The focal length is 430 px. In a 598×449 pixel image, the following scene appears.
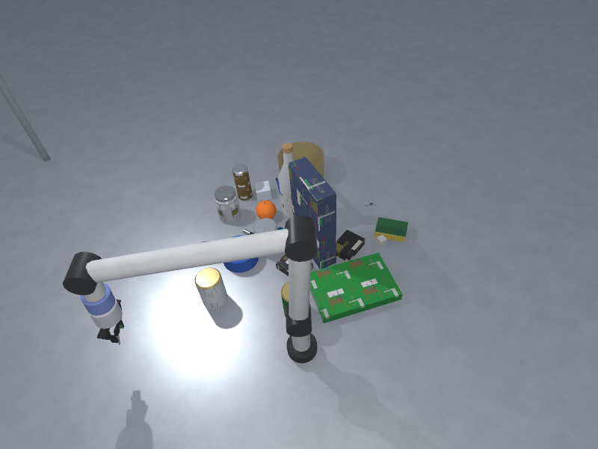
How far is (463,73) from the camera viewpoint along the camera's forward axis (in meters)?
2.09

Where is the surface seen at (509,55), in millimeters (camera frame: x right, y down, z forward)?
(1058, -851, 2184)

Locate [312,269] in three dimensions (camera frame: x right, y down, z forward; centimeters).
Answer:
(4.0, 13.7, 133.9)

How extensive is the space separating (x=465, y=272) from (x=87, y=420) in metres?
1.09

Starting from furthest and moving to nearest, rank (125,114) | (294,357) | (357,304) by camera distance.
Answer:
1. (125,114)
2. (357,304)
3. (294,357)

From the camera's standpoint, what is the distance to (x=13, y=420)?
3.537ft

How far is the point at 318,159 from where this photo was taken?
1646 mm

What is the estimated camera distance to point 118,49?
251.3cm

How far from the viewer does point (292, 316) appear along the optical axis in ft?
3.30

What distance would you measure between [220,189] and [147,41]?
63.38 inches

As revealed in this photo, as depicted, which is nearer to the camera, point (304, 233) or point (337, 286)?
point (304, 233)

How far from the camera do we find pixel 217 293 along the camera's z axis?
47.78 inches

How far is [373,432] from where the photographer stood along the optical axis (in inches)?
39.60

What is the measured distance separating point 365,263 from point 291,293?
42.8 cm

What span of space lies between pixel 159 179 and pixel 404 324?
1064 mm

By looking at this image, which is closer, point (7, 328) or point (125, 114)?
point (7, 328)

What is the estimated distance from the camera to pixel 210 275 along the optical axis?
1.21 metres
